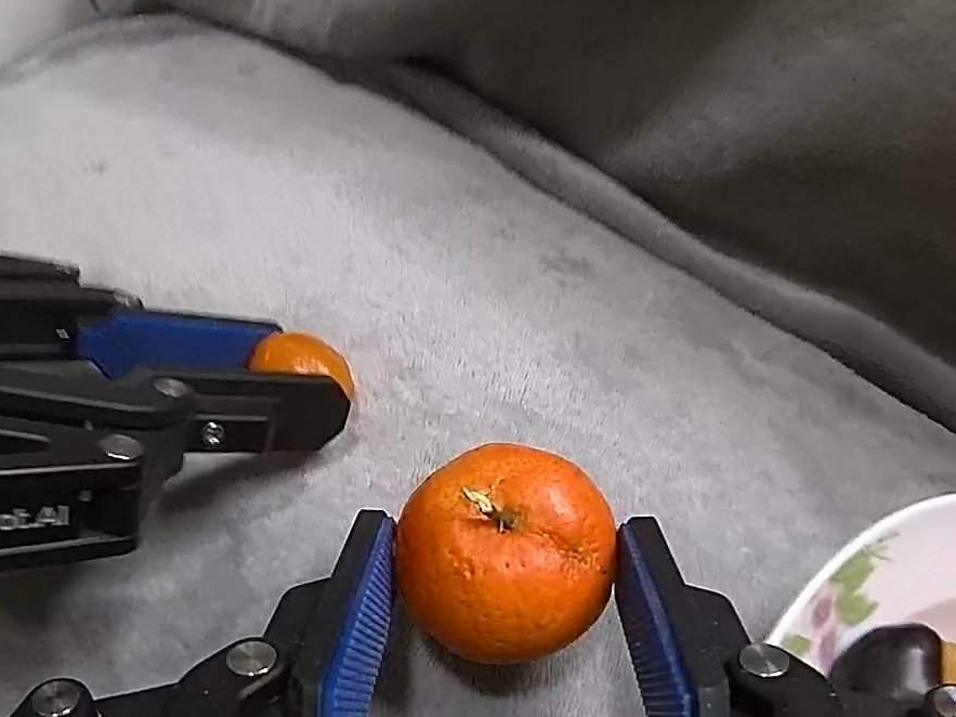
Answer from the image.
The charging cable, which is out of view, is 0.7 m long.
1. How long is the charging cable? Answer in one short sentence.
The charging cable is 0.7 m long.
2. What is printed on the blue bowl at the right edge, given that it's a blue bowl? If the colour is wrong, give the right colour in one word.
White
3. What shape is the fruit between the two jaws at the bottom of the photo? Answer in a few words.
Round, slightly flattened
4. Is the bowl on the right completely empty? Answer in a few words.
No, something is in it.
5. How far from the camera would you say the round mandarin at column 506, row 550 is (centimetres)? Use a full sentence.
The round mandarin at column 506, row 550 sits 10.7 centimeters from the camera.
